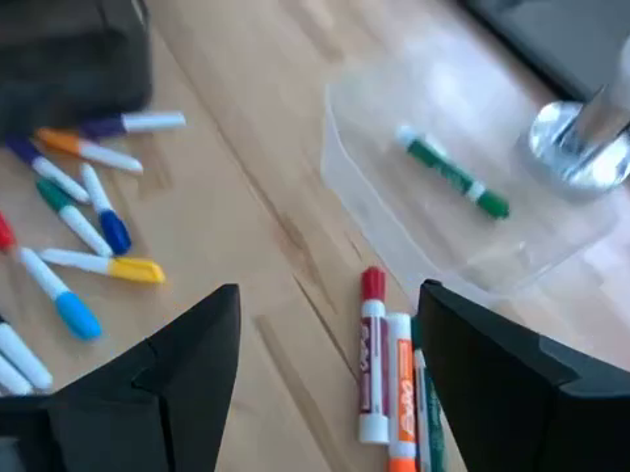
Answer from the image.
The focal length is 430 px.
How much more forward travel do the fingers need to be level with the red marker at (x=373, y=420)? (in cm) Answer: Around 11 cm
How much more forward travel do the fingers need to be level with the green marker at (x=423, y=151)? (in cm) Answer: Around 29 cm
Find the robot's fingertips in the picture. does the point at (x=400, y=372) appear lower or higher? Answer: Lower
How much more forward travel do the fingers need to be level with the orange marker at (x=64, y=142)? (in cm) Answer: Around 25 cm
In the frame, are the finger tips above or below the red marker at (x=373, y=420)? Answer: Above
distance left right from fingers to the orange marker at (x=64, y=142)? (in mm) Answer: 200 mm left
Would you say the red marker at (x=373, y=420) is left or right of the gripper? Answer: Right
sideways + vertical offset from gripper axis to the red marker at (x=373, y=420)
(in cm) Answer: 4 cm right; 15 cm down
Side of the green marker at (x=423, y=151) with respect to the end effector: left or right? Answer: Right
